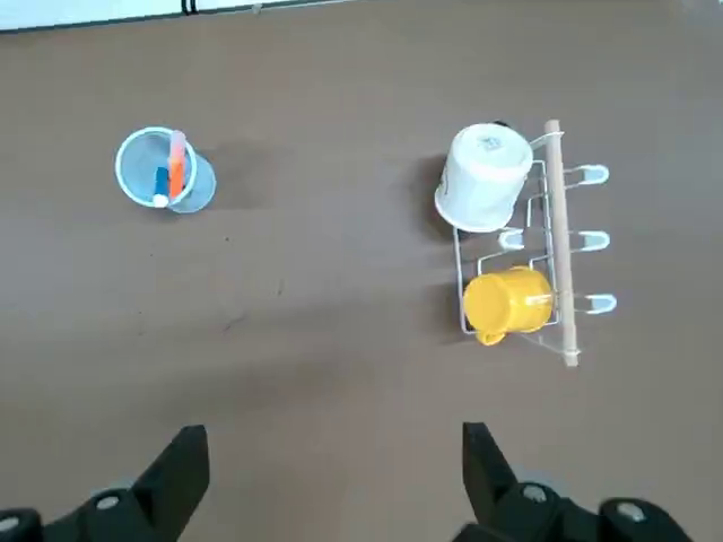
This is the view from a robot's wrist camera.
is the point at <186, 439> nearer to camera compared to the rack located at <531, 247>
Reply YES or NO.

YES

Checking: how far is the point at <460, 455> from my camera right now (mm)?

~621 mm

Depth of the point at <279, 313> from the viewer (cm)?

~60.2 cm

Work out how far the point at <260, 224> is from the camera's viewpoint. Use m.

~0.596 m

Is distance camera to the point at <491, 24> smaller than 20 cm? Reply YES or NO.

NO

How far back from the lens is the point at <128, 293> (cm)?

~59.2 cm

